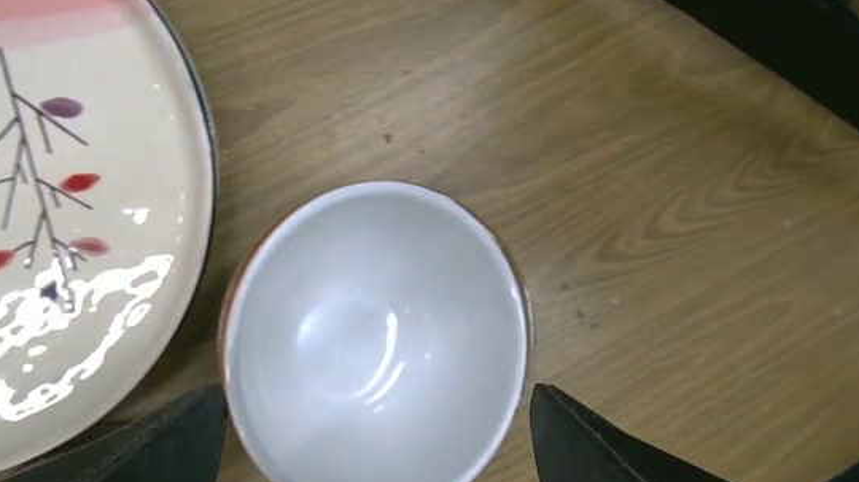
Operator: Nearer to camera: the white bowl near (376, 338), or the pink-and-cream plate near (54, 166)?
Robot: The pink-and-cream plate, it seems.
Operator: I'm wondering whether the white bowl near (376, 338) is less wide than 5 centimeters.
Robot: no
